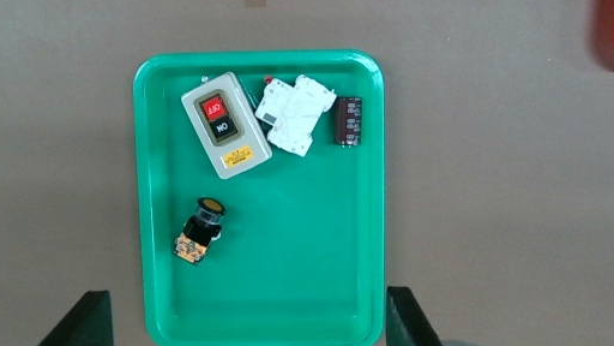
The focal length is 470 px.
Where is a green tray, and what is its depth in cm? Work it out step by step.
Pixel: (289, 281)
Endpoints: (139, 205), (383, 200)
Span in the image = √((383 − 139)² + (205 − 200)²) = 244 px
Real span ≈ 26.1 cm
Depth = focal length × real span ÷ span in the image = 470 × 26.1 ÷ 244 = 50.3 cm
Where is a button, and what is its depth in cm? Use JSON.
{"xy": [214, 109], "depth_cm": 46.2}
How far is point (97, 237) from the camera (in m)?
0.537
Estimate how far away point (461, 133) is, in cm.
51.0
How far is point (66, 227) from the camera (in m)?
0.537
